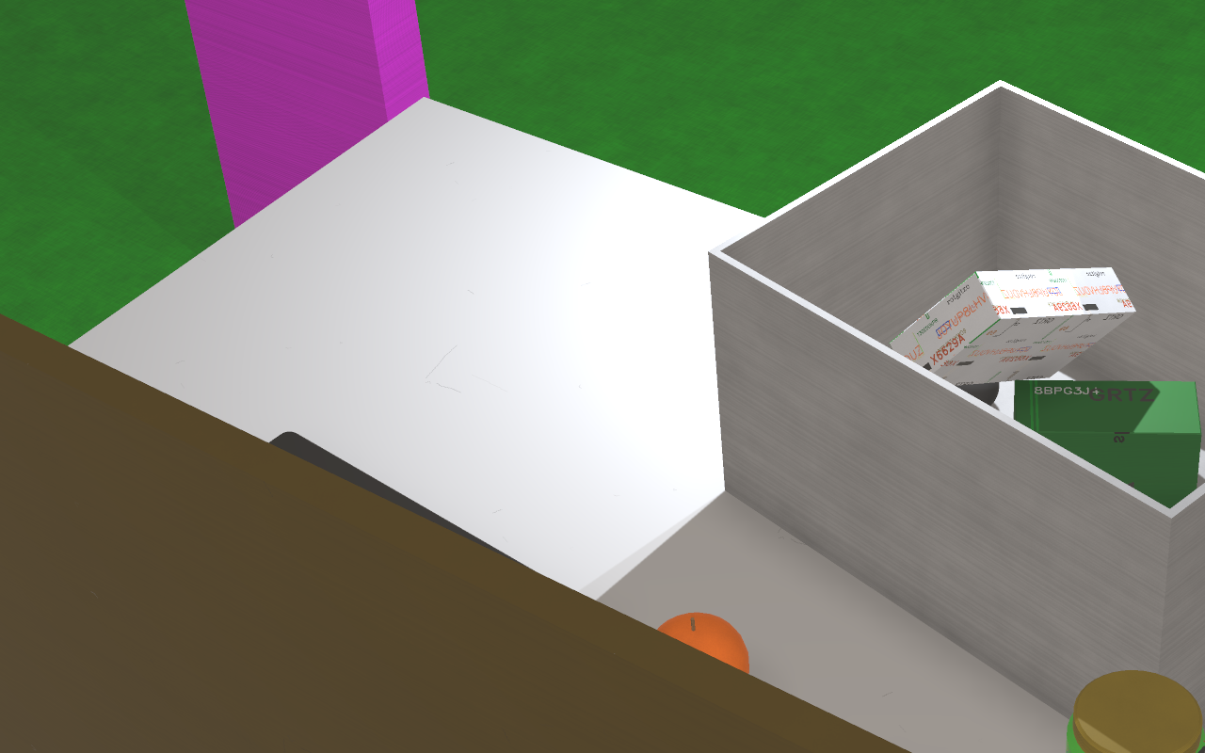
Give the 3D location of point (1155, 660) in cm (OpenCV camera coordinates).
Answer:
(34.2, 17.5, 145.8)

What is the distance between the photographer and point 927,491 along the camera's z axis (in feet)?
5.131

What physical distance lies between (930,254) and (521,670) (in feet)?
2.959

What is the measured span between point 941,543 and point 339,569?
0.651 m

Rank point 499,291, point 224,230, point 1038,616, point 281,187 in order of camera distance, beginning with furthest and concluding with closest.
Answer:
1. point 224,230
2. point 281,187
3. point 499,291
4. point 1038,616

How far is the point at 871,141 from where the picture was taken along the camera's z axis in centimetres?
342.9

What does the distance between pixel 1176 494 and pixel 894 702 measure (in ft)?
0.891

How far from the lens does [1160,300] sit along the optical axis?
1.744m

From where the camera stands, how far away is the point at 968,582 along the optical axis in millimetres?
1577

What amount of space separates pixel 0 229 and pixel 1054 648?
227.5 cm

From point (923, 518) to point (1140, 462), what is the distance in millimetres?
191

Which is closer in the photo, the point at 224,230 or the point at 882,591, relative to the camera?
the point at 882,591

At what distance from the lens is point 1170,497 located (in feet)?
5.538

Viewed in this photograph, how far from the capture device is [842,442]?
1616 millimetres

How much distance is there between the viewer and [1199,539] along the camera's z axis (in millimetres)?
1420

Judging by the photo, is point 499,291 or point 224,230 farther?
point 224,230

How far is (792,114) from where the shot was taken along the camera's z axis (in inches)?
138.00

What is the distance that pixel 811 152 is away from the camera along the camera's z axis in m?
3.421

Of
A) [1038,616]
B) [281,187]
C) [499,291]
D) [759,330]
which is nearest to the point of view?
[1038,616]

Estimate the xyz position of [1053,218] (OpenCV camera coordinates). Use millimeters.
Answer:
(343, -120, 1793)

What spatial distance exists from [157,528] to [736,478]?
0.705 meters

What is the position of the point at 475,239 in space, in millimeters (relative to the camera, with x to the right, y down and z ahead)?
(-110, -119, 2058)
